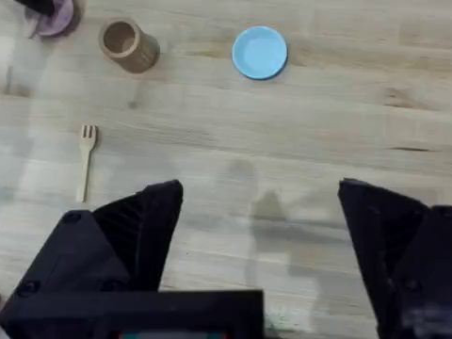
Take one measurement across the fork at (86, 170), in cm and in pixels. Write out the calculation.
Real size ≈ 10.7 cm
Edge pixels: (85, 198), (88, 126)
Size in pixels = √((88 - 85)² + (198 - 126)²) = 72 px
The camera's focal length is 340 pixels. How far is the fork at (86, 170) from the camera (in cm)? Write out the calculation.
Distance = focal length × real size / size in pixels = 340 × 10.7 / 72 = 50.5 cm
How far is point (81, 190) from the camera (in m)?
0.50
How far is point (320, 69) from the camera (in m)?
0.50
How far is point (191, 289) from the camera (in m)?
0.48
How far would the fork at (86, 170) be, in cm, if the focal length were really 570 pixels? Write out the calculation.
Distance = focal length × real size / size in pixels = 570 × 10.7 / 72 = 84.7 cm
